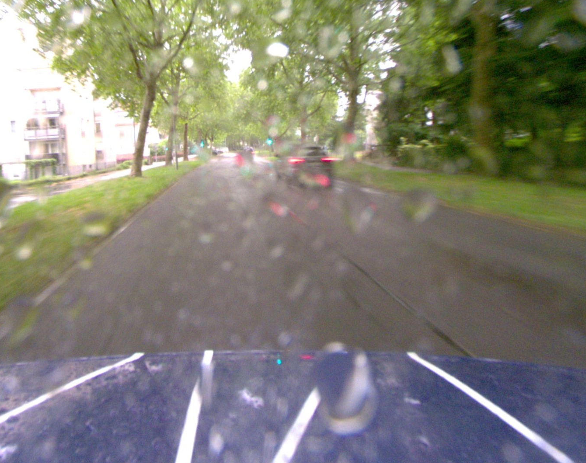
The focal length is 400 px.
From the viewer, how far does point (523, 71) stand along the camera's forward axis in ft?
51.6

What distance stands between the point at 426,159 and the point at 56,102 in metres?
33.9

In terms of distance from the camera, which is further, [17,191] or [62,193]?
[17,191]

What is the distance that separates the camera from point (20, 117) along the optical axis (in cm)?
3540

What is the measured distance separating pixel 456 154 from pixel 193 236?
2269cm

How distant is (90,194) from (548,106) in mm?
16673

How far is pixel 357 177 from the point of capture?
58.0 feet

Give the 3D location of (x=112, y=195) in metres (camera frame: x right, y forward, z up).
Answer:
(-6.57, 13.43, 1.19)

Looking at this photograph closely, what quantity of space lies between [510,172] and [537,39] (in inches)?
255

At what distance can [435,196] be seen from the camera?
38.3ft

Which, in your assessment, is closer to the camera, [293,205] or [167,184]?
[293,205]

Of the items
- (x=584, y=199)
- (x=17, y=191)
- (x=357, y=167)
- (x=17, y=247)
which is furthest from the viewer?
(x=357, y=167)

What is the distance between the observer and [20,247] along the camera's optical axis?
5676 millimetres

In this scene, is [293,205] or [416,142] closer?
[293,205]

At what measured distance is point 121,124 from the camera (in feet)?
224

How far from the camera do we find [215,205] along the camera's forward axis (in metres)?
11.1

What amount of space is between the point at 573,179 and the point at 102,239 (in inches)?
757

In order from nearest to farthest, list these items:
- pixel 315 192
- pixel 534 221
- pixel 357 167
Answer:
pixel 534 221 < pixel 315 192 < pixel 357 167

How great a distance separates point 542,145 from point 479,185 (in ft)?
31.5

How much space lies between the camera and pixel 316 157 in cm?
1403

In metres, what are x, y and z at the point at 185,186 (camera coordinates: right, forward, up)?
(-4.92, 17.31, 1.96)

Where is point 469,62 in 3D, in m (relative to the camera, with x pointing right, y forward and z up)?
(8.07, 19.58, 8.01)

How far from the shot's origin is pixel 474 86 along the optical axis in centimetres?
1612
